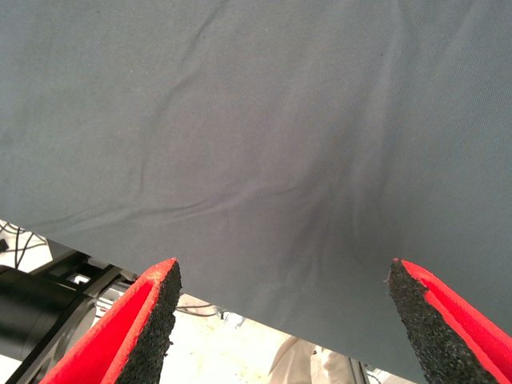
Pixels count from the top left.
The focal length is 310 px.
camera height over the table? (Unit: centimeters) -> The camera is at 23.4 cm.
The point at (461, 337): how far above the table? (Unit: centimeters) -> It's 18.0 cm up.
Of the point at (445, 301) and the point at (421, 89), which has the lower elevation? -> The point at (421, 89) is lower.
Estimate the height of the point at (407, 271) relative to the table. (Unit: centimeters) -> Its height is 15.5 cm.
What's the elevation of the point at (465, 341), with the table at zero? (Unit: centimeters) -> It's 18.1 cm up.
